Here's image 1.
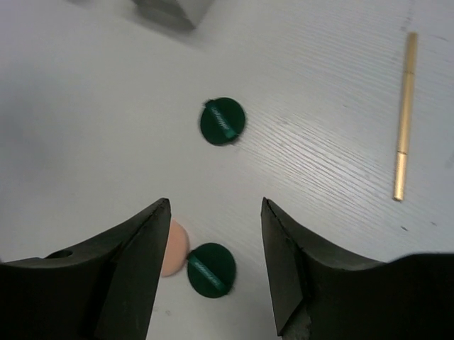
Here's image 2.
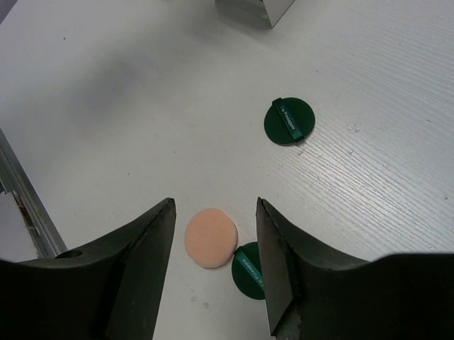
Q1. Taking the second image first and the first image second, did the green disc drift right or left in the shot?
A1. left

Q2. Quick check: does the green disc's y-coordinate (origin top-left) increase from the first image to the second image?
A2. no

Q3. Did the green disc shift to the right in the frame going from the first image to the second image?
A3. yes

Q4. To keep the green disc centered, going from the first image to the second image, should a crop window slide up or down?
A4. up

